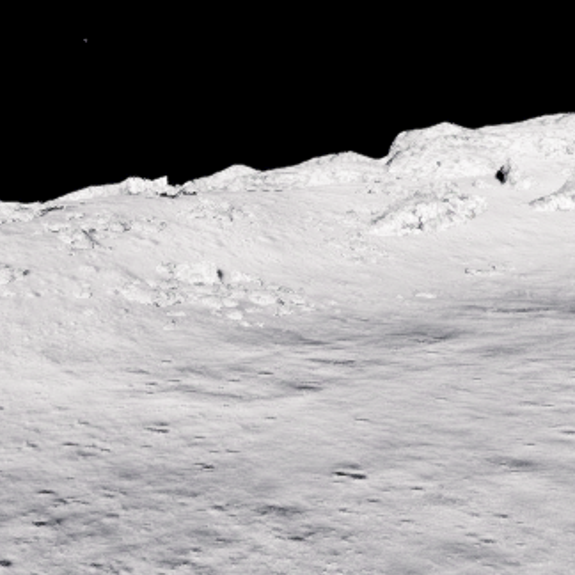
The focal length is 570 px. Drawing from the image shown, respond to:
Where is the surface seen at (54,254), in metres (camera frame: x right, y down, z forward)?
(-14.49, -1.93, 34.83)

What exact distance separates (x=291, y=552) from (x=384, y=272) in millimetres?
30693

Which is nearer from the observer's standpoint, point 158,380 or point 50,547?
point 50,547

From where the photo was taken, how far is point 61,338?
25.5 meters

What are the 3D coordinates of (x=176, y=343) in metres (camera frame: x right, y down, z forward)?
(-5.23, 2.67, 26.14)

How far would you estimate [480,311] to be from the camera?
1271 inches

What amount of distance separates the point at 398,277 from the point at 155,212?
1957cm

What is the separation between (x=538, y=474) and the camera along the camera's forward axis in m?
14.1

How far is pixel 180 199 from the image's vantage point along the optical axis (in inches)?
1953

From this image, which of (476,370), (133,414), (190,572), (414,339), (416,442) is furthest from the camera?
(414,339)

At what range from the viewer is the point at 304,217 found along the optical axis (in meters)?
49.5

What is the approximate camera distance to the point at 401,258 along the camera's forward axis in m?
43.3

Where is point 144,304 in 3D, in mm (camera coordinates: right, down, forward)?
(-7653, 981, 29938)

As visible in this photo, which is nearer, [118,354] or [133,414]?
[133,414]

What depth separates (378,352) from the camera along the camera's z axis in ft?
81.7

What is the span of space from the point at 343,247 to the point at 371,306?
37.0ft

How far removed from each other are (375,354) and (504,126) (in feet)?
200

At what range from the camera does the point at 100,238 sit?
1533 inches

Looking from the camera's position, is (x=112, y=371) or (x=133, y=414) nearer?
(x=133, y=414)

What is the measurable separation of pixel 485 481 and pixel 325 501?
402cm

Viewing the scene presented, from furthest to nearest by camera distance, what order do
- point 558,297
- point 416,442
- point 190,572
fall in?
1. point 558,297
2. point 416,442
3. point 190,572

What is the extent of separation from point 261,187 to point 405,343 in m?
34.3

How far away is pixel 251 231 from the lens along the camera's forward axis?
44702 mm
